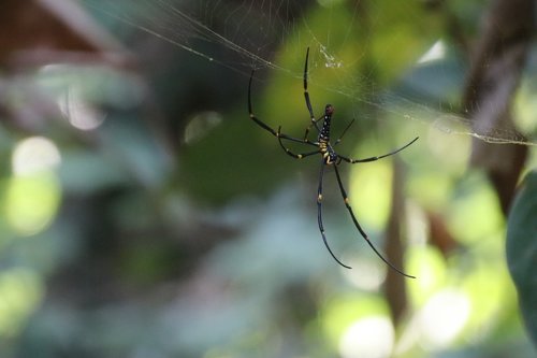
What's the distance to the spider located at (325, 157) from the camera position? 0.708m
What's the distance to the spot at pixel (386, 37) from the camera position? 0.614m
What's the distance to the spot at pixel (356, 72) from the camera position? 0.594m
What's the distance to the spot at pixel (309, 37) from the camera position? 0.584m
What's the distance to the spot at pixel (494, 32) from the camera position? 0.547m
